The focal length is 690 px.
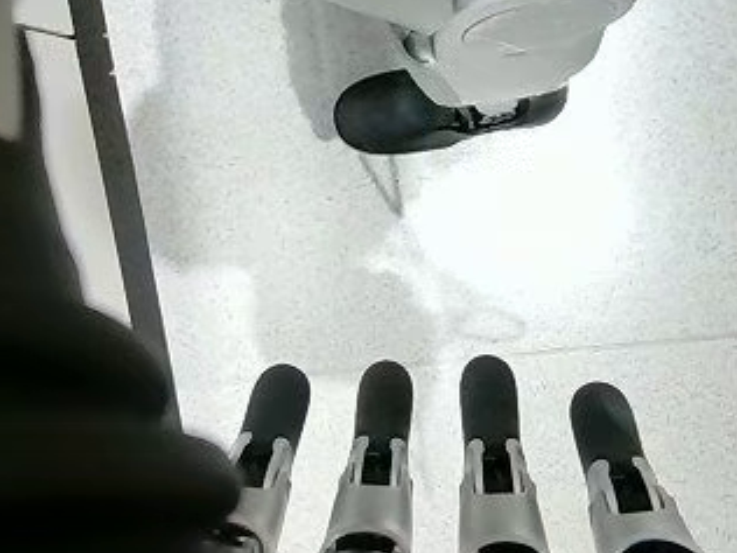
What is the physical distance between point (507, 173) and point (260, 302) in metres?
0.24

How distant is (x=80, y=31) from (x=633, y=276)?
19.49 inches

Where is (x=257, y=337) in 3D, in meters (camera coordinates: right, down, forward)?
(-0.099, 0.055, 0.632)

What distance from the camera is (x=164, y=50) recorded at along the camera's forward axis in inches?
23.22

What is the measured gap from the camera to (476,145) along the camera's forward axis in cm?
58.8

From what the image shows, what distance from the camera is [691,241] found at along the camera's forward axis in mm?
589

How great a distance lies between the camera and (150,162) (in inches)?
23.97

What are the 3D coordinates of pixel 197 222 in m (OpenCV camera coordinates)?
(-0.149, -0.046, 0.616)

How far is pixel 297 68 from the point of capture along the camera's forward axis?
0.59 meters

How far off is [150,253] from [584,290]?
0.38 metres

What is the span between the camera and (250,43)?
1.917 feet

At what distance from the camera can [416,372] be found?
24.66 inches

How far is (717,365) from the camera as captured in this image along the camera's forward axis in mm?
606

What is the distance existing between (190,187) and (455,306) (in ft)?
0.83

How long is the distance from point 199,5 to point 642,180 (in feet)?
1.30

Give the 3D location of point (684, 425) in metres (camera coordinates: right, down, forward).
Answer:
(0.288, 0.136, 0.618)

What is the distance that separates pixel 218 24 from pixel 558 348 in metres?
0.40

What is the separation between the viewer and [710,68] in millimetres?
563
